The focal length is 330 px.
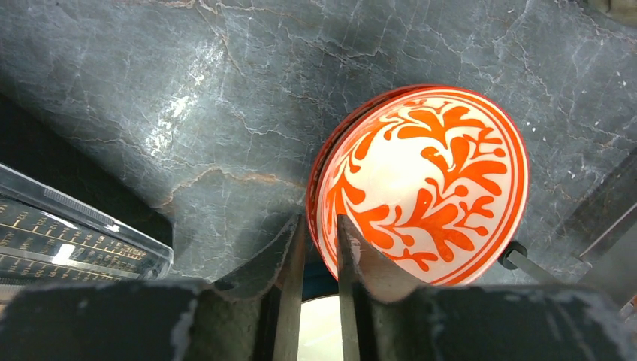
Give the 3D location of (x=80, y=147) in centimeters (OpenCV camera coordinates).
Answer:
(-13.9, -1.9, 18.4)

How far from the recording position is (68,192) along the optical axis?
0.149 meters

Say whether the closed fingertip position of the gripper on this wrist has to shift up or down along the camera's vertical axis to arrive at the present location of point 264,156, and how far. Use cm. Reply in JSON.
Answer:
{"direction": "up", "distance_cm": 3.5}

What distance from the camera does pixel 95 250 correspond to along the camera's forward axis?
0.162 meters

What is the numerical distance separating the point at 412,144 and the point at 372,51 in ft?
0.203

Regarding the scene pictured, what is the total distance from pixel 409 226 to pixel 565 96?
0.154 metres

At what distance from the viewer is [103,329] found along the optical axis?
0.031m

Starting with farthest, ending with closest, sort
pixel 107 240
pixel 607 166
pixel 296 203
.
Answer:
1. pixel 607 166
2. pixel 296 203
3. pixel 107 240

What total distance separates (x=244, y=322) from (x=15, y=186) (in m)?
0.140

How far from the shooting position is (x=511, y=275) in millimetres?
281

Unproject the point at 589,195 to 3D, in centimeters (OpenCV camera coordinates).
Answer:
(22.2, 1.2, 26.9)

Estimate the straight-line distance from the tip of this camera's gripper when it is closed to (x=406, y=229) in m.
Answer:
0.079

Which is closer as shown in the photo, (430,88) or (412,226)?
(430,88)

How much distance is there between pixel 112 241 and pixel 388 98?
15.4 cm

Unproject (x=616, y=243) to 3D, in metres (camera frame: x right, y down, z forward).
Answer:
(0.207, 0.044, 0.228)

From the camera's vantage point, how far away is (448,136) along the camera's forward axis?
0.607ft

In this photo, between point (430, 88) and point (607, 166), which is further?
point (607, 166)

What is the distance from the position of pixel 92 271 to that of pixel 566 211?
1.118 ft

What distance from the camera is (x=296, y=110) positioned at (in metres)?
0.201

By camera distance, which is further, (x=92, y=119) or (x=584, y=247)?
(x=584, y=247)

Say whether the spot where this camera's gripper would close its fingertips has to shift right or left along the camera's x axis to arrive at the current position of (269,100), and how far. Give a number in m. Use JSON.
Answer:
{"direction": "left", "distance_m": 0.031}

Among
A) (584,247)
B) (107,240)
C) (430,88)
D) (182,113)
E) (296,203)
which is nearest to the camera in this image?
(430,88)

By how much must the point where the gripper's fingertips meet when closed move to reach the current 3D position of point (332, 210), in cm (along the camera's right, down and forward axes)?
(0.7, -0.4, 1.9)

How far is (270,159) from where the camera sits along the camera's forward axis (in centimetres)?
20.8

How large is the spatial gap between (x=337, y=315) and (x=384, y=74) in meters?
0.175

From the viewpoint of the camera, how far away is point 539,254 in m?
0.279

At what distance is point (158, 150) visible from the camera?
0.193 m
